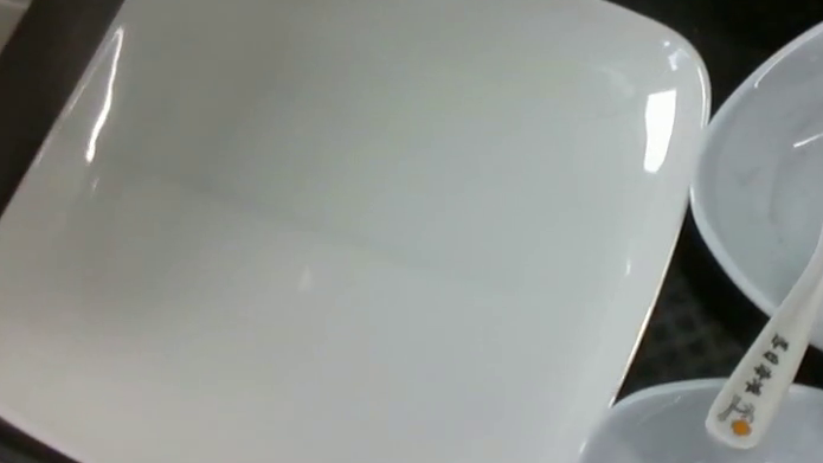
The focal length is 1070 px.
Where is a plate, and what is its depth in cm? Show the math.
Pixel: (306, 302)
Endpoints: (59, 118), (632, 355)
Apparent size = sqrt((632 - 59)^2 + (355 - 118)^2) = 620 px
Actual size ≈ 24.4 cm
Distance = focal length * actual size / apparent size = 1070 * 24.4 / 620 = 42.1 cm
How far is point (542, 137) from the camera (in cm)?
42.7
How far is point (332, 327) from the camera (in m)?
0.408
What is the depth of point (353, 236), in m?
0.418
